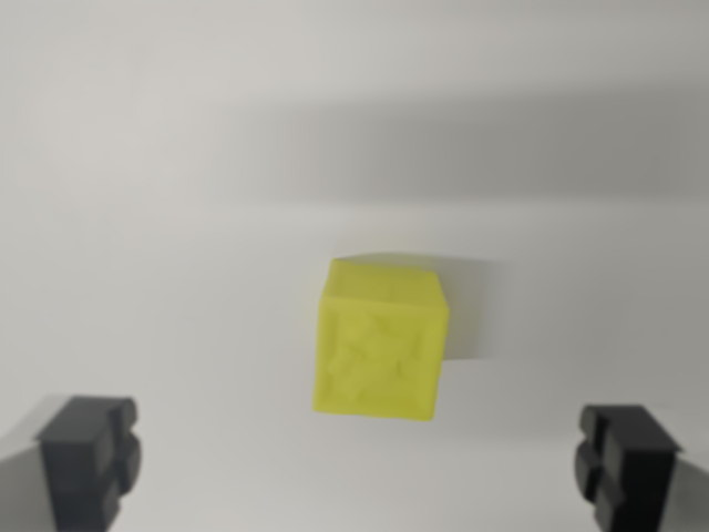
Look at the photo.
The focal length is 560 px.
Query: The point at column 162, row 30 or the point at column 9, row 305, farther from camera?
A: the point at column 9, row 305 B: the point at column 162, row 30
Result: A
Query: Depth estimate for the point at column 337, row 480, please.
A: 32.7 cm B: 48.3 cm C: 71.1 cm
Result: A
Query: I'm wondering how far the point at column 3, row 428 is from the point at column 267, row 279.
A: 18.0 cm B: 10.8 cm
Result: A
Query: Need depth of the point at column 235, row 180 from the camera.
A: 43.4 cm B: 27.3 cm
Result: B
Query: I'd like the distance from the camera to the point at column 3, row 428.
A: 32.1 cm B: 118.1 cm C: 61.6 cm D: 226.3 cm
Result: A
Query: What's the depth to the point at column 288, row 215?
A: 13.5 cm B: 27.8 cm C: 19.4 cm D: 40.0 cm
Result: B
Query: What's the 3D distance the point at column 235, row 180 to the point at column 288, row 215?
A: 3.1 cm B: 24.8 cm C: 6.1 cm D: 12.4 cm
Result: A
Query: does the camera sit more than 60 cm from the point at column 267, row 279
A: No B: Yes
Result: A
